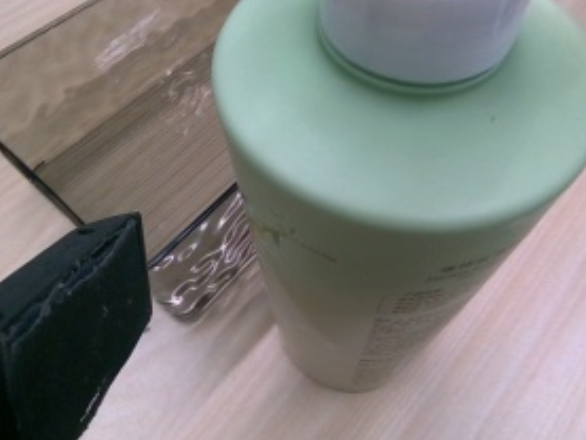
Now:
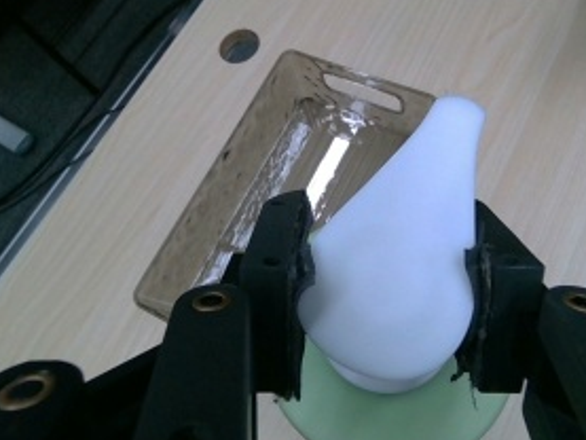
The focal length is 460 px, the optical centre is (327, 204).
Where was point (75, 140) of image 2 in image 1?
hidden
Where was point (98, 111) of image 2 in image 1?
hidden
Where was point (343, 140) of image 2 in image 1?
hidden
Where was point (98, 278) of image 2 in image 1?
out of view
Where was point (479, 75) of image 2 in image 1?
hidden
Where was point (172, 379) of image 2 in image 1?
on the gripper
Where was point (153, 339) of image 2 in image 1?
out of view
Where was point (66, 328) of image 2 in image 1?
out of view
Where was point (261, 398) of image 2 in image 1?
hidden
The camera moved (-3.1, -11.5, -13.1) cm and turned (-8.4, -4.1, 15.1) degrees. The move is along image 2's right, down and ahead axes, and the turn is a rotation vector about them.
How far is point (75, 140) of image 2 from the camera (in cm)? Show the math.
Match in image 1: hidden, so can't triangulate
Depth ≈ 129.8 cm
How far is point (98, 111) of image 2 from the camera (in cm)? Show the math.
Match in image 1: hidden, so can't triangulate
Depth ≈ 132.0 cm
